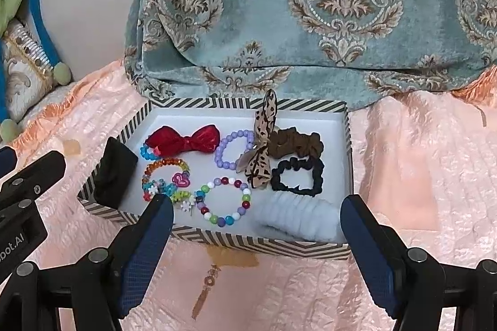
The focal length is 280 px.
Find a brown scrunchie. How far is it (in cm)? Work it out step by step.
Location: (286, 141)
Endpoints: (268, 143), (322, 143)
Apparent size = 322 - 268 = 54 px
Real size ≈ 7.1 cm
Depth = focal length × real size / apparent size = 280 × 7.1 / 54 = 36.8 cm
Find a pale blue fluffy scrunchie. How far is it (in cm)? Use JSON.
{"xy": [311, 219], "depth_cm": 24.9}
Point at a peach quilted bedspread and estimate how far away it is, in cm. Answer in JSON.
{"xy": [446, 166], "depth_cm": 30.5}
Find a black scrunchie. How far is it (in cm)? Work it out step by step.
Location: (296, 164)
Endpoints: (272, 172), (322, 177)
Apparent size = √((322 - 272)² + (177 - 172)²) = 50 px
Real size ≈ 6.1 cm
Depth = focal length × real size / apparent size = 280 × 6.1 / 50 = 34.2 cm
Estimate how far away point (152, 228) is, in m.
0.09
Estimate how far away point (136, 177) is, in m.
0.36
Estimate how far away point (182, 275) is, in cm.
25.0
